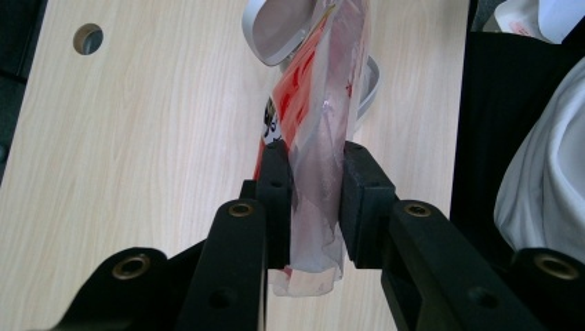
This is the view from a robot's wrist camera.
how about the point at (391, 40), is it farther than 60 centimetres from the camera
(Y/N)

N

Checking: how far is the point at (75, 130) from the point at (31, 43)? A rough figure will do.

108 centimetres

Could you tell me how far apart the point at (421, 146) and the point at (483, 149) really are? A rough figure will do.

13 centimetres

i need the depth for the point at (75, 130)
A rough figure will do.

42 centimetres

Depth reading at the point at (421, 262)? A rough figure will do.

6 centimetres

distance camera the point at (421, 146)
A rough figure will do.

35 centimetres

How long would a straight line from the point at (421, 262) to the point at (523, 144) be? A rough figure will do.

43 centimetres

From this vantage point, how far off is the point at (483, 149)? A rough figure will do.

42 centimetres

